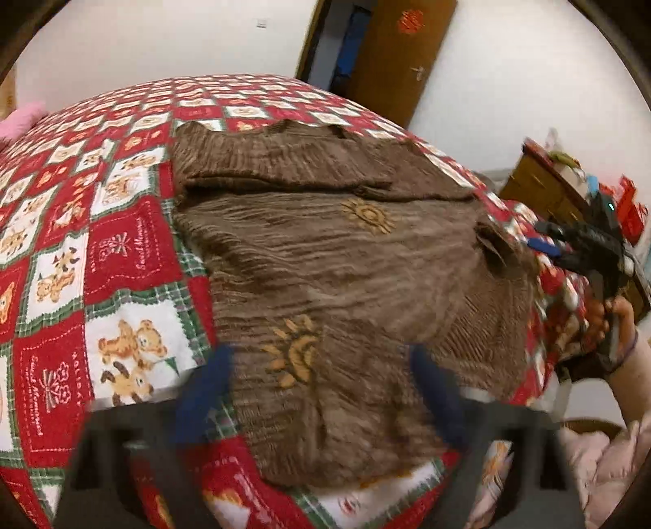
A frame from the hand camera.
Quick check: how far is the spot at pixel (466, 337) from the sweater at pixel (325, 252)? A rough figure will do. Spell it out.
Answer:
One hundred thirty-three millimetres.
Quick check: how far is the spot at pixel (241, 441) from the quilt at pixel (121, 260)? A rough figure will do. Spell it out.
Answer:
One hundred forty-three millimetres.
Quick check: how far is the spot at pixel (375, 405) from the spot at pixel (509, 265)? A rough figure will do. Spell it out.
Answer:
Two hundred forty-eight millimetres.
Quick check: how far is the spot at pixel (362, 448) from the spot at pixel (381, 150)? A rough figure will do. Spell it out.
Answer:
Four hundred ten millimetres.
Which one is closer up, the quilt at pixel (121, 260) or the spot at pixel (509, 265)?
Answer:
The quilt at pixel (121, 260).
please estimate depth for the sweater at pixel (325, 252)
A rough figure will do. Spell it out.
Answer:
One hundred eighty-four millimetres.
distance from camera to the spot at pixel (466, 337)? A rough figure will do. Spell it out.
Answer:
One hundred seventy-three millimetres.
Quick one: depth of the spot at pixel (241, 441)? A rough figure will do. Spell it out.
Answer:
Ninety-eight millimetres.
